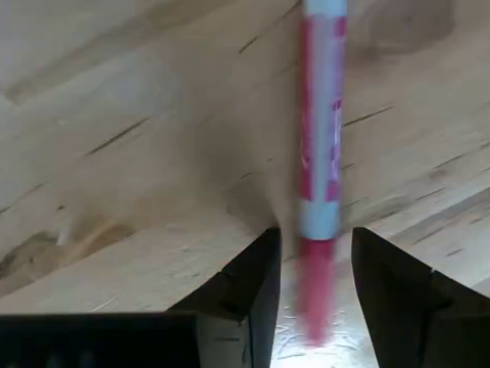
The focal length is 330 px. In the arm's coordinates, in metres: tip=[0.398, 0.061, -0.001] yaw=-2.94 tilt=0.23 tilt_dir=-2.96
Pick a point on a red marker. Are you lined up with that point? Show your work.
Red marker: pixel (320, 133)
Going straight down, the gripper lands at: (316, 236)
Error right in the image ≈ 0.000 m
Error up in the image ≈ 0.035 m
Image right, in the arm's axes = (cos(yaw), sin(yaw)) = (cos(-2.94), sin(-2.94)) = (-0.980, -0.200)
Image up, in the arm's axes = (-sin(yaw), cos(yaw)) = (0.200, -0.980)
Move = error right × image right + error up × image up = 0.000 × (-0.980, -0.200) + 0.035 × (0.200, -0.980) = (0.007, -0.034) m
Goal = tip + move = (0.398, 0.061) + (0.007, -0.034) = (0.405, 0.027) m
Length of the move = √(0.007² + (-0.034)²) = 0.035 m
Lined up (within 0.02 m)? 0.035 ≥ 0.02, so no
